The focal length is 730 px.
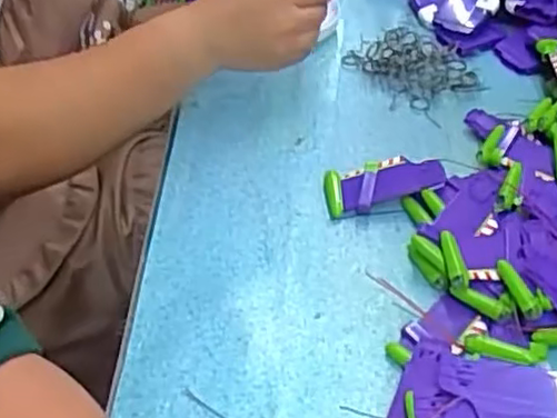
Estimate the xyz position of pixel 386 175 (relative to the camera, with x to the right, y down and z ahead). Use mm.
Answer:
(84, -26, 559)

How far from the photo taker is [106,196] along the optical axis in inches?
29.46

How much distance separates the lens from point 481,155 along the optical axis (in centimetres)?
56.9

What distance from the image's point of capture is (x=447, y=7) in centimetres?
69.4

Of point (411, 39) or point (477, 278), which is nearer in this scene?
point (477, 278)

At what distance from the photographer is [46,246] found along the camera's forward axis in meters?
0.75

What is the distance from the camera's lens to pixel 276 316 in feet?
1.62

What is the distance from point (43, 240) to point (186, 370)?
1.111ft

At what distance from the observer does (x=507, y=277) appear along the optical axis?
47.3 centimetres

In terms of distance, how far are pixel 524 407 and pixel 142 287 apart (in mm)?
266

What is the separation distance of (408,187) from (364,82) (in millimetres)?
163

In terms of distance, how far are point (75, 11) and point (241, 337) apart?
39.1 cm

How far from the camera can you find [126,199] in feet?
2.44

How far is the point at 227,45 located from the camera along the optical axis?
57.8 cm

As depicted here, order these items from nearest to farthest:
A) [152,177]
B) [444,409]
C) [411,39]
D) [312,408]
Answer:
[444,409], [312,408], [411,39], [152,177]

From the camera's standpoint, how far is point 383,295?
0.51 m

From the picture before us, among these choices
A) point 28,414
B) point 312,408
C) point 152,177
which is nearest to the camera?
point 28,414

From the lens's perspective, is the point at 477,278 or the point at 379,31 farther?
the point at 379,31

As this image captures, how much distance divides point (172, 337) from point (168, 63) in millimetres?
211

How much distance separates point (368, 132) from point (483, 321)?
0.684 feet

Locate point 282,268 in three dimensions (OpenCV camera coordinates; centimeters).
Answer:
(0.4, 4.2, 52.6)

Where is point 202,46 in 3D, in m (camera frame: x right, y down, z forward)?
(-0.057, -0.126, 0.574)
